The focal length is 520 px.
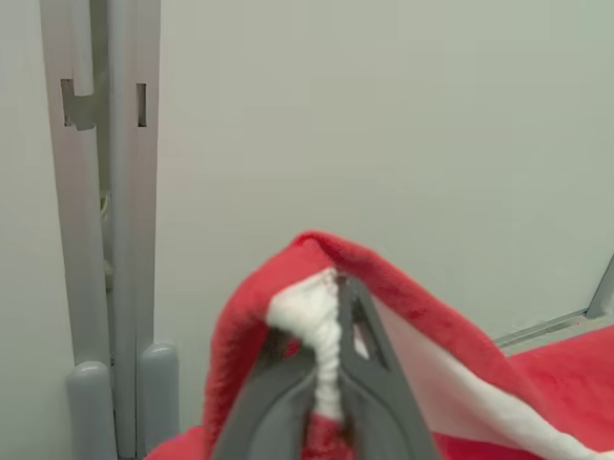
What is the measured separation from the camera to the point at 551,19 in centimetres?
61.5

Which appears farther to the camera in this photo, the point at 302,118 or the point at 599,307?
the point at 599,307

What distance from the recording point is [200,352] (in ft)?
1.793

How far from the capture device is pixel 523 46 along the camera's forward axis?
2.002 feet

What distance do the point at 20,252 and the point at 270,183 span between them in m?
0.226

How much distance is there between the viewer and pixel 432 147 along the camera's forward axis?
60.1cm

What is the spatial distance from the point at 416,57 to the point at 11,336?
46.5 cm

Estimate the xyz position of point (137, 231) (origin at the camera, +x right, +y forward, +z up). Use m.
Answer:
(-0.150, 0.456, -0.001)

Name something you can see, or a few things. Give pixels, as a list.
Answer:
- garment (552,399)

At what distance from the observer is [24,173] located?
0.384 metres

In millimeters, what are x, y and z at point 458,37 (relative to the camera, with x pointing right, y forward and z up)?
(161, 553, 204)

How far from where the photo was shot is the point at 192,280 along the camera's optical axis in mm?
507

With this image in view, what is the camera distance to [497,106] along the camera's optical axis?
0.630 meters

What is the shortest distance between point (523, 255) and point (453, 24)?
41.5 cm

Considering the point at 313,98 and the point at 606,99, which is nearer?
the point at 313,98

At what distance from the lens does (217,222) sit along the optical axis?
0.493m

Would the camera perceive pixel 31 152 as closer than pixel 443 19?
Yes
